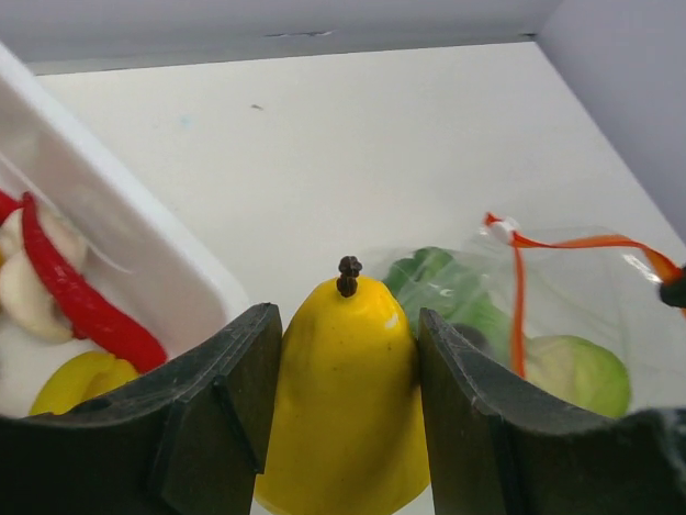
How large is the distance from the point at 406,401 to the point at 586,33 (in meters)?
0.889

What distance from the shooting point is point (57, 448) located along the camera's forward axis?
0.046 meters

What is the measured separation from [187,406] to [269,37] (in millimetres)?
613

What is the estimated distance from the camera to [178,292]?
317 millimetres

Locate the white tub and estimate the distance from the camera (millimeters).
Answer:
(100, 214), 324 millimeters

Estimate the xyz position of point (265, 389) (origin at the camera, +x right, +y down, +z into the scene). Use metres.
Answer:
(-0.020, 0.034, 0.124)

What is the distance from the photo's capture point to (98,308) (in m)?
0.340

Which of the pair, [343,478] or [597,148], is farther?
[597,148]

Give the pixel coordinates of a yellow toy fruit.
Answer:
(346,400)

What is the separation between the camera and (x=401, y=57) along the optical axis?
68.0cm

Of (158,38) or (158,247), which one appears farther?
(158,38)

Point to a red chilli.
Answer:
[72, 284]

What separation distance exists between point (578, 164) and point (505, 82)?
0.570ft

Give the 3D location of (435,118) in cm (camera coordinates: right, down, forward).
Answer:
(12.7, -19.1, 64.9)

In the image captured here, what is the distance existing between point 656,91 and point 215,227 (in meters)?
0.716

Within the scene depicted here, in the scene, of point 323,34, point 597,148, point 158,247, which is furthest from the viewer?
point 597,148

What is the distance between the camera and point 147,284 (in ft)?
1.138

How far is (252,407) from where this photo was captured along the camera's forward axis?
0.368ft

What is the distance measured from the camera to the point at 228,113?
1.731ft

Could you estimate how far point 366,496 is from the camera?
0.426 feet
